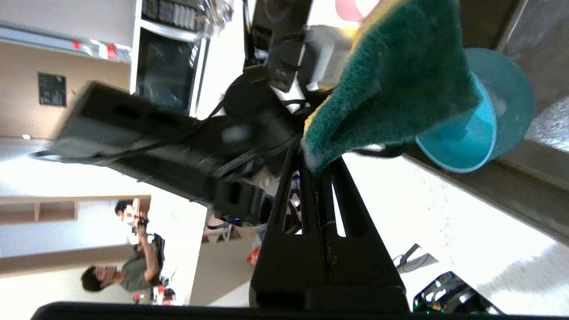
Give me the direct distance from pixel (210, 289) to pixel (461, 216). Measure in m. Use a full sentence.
The straight-line distance between pixel (210, 289) and pixel (461, 216) is 1.62 meters.

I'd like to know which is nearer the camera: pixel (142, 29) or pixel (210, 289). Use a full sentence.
Comparing pixel (142, 29) and pixel (210, 289), the smaller distance from the camera belongs to pixel (142, 29).

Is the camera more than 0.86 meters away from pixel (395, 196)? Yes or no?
No

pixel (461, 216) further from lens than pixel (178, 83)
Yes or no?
No

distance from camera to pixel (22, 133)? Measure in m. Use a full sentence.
The distance from the camera to pixel (22, 133) is 2.53 meters.

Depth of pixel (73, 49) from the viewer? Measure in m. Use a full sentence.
The estimated depth of pixel (73, 49) from the camera is 1.26 meters.

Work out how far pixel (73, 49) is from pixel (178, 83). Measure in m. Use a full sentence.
From pixel (73, 49) to pixel (178, 83) it is 0.52 meters.

